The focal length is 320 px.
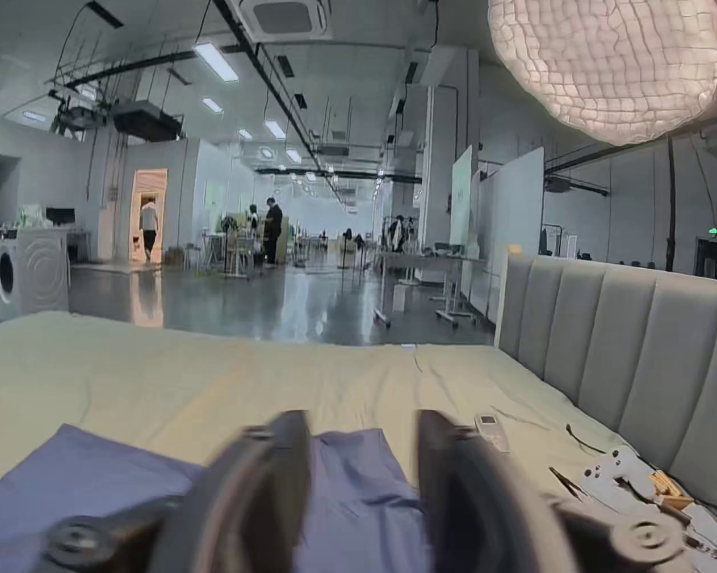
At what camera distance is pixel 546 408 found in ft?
2.094

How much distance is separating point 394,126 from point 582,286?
7446 mm

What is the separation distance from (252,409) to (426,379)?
1.494ft

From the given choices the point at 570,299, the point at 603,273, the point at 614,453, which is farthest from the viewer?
the point at 570,299

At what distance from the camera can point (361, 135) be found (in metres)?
7.557

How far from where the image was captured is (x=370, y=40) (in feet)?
16.771

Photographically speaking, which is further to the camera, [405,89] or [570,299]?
[405,89]

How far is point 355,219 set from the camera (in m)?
7.249

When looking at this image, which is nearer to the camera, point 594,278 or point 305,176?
point 594,278

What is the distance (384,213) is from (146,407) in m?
6.958

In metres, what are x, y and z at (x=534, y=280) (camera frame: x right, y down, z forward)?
(0.526, -0.016, 0.873)

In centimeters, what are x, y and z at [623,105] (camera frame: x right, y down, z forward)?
(82.6, -56.3, 67.1)

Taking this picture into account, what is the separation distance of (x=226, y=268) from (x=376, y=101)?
541.7cm

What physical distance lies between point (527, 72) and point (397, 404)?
1180 mm

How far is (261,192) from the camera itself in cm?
716.5

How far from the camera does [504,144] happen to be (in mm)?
6665

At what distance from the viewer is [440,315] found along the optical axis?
3632 mm

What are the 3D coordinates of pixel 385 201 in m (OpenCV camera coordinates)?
(0.616, -1.940, 7.141)

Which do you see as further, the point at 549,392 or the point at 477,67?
the point at 477,67

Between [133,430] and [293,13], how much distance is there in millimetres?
3756

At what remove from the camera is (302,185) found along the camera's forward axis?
7138 millimetres

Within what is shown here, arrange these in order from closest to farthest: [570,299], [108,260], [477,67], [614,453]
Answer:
[614,453], [570,299], [477,67], [108,260]

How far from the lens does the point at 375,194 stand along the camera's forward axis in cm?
713.9
